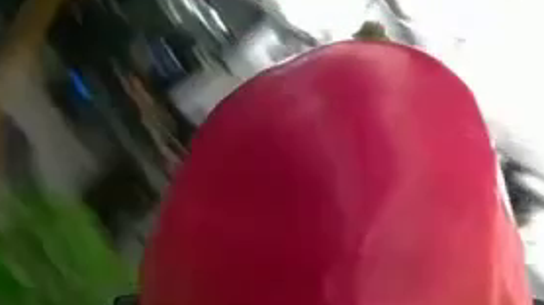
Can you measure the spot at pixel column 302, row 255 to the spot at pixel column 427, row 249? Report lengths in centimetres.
1.6
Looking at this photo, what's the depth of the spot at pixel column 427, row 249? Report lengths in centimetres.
7.7
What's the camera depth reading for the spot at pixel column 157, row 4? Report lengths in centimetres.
501.2
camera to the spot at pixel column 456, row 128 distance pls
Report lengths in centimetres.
8.6
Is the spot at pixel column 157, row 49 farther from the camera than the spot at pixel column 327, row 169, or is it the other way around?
spot at pixel column 157, row 49
